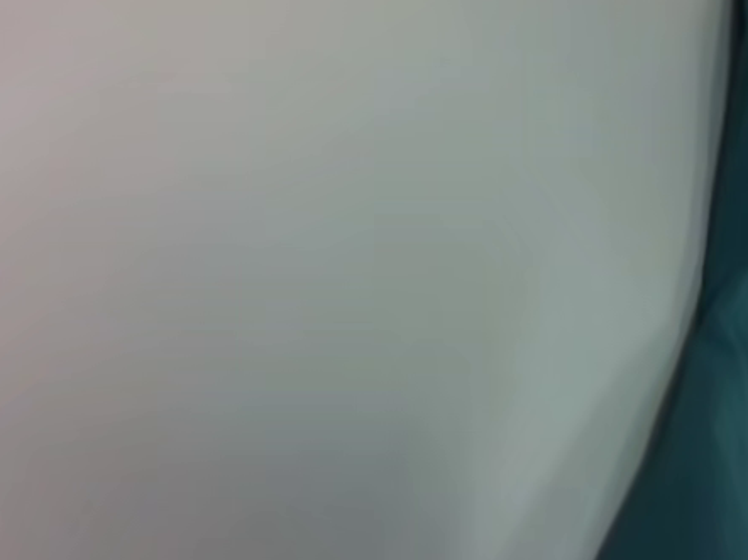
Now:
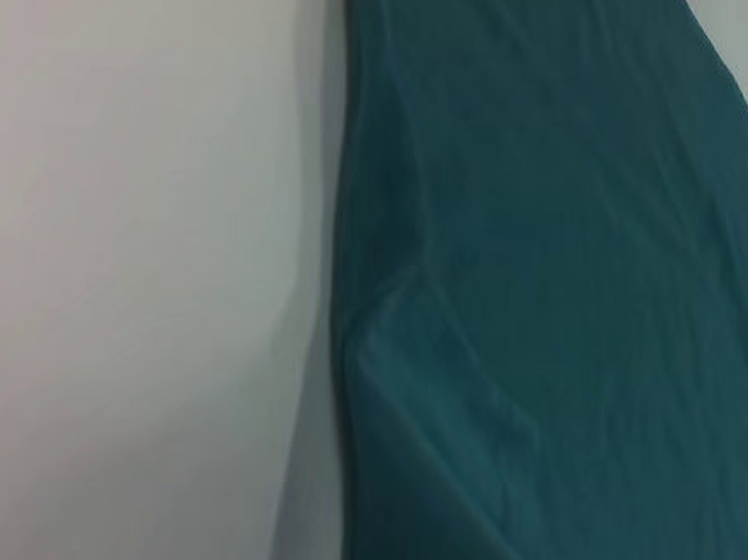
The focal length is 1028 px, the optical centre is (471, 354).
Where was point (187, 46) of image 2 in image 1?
[651, 28]
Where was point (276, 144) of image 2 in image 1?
[690, 121]
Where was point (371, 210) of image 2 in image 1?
out of view
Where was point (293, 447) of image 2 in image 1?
[686, 356]
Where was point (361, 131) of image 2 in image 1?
[744, 127]
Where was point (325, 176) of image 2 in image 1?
[714, 157]
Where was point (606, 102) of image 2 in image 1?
out of view
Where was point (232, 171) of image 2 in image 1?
[667, 132]
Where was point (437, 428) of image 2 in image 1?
out of view
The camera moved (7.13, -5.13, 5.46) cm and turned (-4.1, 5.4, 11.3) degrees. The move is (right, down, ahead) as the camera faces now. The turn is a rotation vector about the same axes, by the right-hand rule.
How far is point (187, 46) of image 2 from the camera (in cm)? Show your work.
Same point in image 1: (651, 28)
Lens distortion: small
With the camera's turn undone = (651, 28) rotated by (4.1, -5.4, -11.3) degrees = (481, -71)
Shift in x = 481 - 187 = 294 px
Pixels from centre = 481 - 471 = 10 px
Depth = (focal length × move right - pixels from centre × move ahead) / shift = (1028 × 7.13 - 10 × 5.46) / 294 = (7329.64 - 54.6) / 294 = 7275.04 / 294 = 24.7 cm
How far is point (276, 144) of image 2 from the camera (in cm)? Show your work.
Same point in image 1: (690, 121)
Lens distortion: small
With the camera's turn undone = (690, 121) rotated by (4.1, -5.4, -11.3) degrees = (537, 17)
Shift in x = 537 - 276 = 261 px
Pixels from centre = 537 - 471 = 66 px
Depth = (focal length × move right - pixels from centre × move ahead) / shift = (1028 × 7.13 - 66 × 5.46) / 261 = (7329.64 - 360.36) / 261 = 6969.28 / 261 = 26.7 cm
